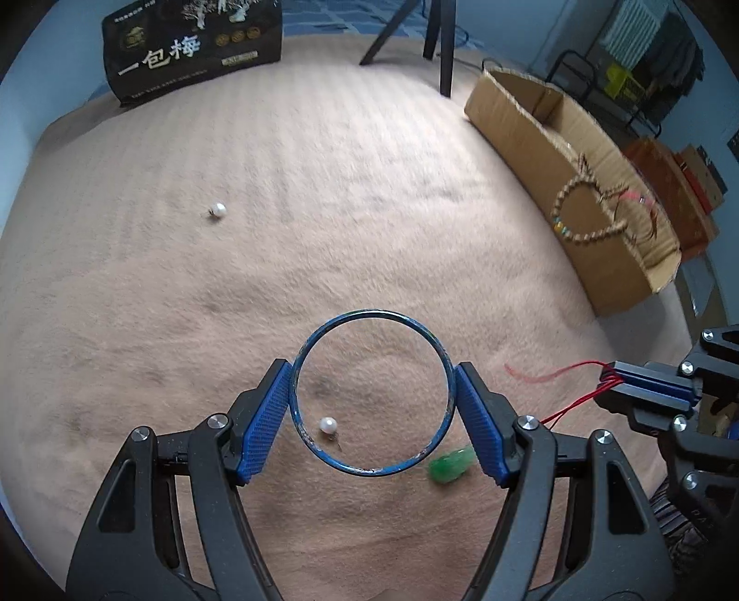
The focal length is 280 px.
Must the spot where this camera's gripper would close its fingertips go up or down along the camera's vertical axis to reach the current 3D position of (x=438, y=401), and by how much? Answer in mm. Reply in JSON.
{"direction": "down", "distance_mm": 25}

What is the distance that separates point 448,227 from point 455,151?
0.092 metres

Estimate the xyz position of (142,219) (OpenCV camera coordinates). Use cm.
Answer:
(-17.2, -5.4, 15.8)

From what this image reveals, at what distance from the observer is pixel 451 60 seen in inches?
9.90

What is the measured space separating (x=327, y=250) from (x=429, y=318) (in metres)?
0.073

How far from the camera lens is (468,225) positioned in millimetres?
195

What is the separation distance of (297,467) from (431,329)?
0.348 ft

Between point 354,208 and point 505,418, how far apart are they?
0.508ft

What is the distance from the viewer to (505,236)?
19.7cm

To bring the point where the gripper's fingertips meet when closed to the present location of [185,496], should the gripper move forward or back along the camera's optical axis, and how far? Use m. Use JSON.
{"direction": "back", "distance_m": 0.029}

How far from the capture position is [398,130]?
228mm

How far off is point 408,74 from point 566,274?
30.7cm

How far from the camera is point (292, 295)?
0.511ft

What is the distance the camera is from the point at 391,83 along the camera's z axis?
0.884ft

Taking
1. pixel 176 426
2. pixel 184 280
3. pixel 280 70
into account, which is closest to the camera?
pixel 176 426

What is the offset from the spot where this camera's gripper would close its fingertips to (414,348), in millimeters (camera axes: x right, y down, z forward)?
(24, -4, 24)

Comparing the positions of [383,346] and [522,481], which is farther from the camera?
[383,346]

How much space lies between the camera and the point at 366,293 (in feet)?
0.534

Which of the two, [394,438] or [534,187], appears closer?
[394,438]

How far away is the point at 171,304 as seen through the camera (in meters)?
0.141

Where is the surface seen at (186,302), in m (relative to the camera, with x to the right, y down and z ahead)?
(-0.109, 0.006, 0.144)

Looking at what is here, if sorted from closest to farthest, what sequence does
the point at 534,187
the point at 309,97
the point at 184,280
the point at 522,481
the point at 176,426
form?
the point at 522,481 → the point at 176,426 → the point at 184,280 → the point at 534,187 → the point at 309,97

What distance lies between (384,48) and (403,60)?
0.048 metres

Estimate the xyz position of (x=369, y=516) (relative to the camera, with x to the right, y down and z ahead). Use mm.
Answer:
(0, 119, 116)

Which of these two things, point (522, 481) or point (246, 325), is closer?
point (522, 481)

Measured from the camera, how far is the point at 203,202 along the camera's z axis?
0.560 feet

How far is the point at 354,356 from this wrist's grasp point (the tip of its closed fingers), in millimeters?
19
